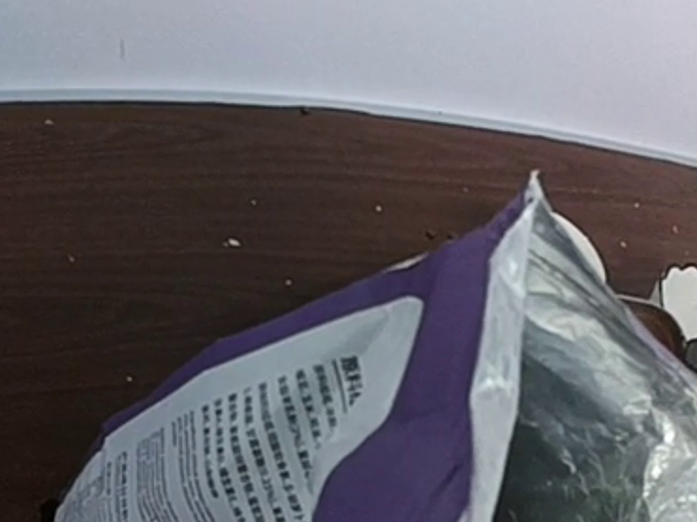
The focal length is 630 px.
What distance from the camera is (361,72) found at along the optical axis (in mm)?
635

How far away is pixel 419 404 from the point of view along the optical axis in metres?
0.110

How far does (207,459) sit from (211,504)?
12 mm

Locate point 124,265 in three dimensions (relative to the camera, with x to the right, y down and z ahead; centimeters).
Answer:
(-16.7, 0.1, 45.4)

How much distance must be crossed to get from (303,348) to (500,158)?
1.862ft

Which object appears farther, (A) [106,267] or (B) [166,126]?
(B) [166,126]

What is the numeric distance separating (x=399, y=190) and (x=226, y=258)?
18.4cm

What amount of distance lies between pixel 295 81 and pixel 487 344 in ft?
1.825

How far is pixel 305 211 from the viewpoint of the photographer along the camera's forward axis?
1.757 ft

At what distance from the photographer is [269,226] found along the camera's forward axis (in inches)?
20.28

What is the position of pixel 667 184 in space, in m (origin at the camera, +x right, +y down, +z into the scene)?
(0.413, -0.109, 0.752)

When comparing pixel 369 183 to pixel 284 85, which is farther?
pixel 284 85

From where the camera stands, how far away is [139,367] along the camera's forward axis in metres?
0.408

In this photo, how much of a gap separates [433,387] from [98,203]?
1.431 feet

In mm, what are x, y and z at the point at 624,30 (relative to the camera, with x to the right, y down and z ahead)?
(305, -270, 642)

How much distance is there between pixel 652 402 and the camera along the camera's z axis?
124mm

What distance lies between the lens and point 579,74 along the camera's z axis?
0.686 metres

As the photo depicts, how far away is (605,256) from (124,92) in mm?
507

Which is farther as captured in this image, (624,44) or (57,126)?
(624,44)

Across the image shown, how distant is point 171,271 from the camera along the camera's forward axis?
0.462 metres

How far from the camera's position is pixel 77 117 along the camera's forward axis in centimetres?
53.7

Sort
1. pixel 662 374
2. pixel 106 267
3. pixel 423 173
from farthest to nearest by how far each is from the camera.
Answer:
pixel 423 173
pixel 106 267
pixel 662 374

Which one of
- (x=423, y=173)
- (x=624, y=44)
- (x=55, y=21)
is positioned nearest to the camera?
(x=55, y=21)
